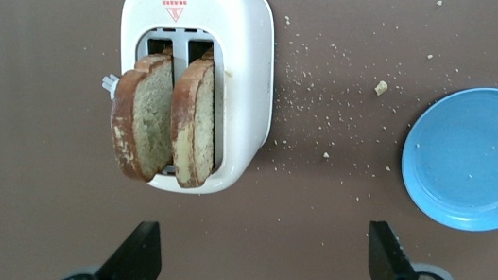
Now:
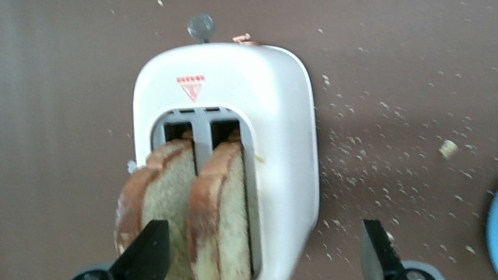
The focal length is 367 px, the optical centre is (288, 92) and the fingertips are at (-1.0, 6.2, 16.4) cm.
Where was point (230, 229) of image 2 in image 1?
[201, 125]
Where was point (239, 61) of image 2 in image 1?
out of view
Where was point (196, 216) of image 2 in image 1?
[178, 107]
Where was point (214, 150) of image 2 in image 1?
[191, 64]
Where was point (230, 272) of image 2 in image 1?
[200, 156]
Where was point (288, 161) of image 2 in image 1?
[250, 79]
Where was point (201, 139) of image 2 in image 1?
[180, 55]
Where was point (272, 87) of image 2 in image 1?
[243, 17]
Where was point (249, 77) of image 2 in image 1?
[224, 6]
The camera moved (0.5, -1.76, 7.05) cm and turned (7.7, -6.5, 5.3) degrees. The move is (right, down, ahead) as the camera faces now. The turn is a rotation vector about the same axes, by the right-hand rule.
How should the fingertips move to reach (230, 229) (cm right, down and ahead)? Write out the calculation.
Match in image 1: (201, 125)
Lens distortion: small
Without the rotation = (201, 125) rotated by (-7.7, 6.5, -5.3) degrees = (248, 181)
Disparity in y = 181 - 229 = -48 px
Pixels from centre = 181 - 92 = 89 px
Depth = (focal length × move down - pixels from centre × move ahead) / disparity = (367 × (-1.76) - 89 × 7.05) / (-48) = (-645.92 - 627.45) / (-48) = -1273.37 / (-48) = 26.5 cm
Right of the camera = (x - centre x) × depth / focal length = (230 - 288) × 26.5 / 367 = -4.2 cm
Down from the camera = (y - centre y) × depth / focal length = (229 - 92) × 26.5 / 367 = 9.9 cm
From the fingertips = (right, down, depth) - fingertips = (-4.2, 9.9, 26.5) - (-1.0, 6.2, 16.4) = (-3.2, 3.7, 10.1) cm
Would the fingertips close on that exact spot? no
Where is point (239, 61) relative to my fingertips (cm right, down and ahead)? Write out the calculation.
Match in image 1: out of view, so can't triangulate
Estimated depth ≈ 28.2 cm
Right of the camera = (x - centre x) × depth / focal length = (239 - 288) × 28.2 / 367 = -3.8 cm
Down from the camera = (y - centre y) × depth / focal length = (61 - 92) × 28.2 / 367 = -2.4 cm
From the fingertips = (right, down, depth) - fingertips = (-3.8, -2.4, 28.2) - (-1.0, 6.2, 16.4) = (-2.8, -8.6, 11.8) cm
Would the fingertips close on that exact spot? no
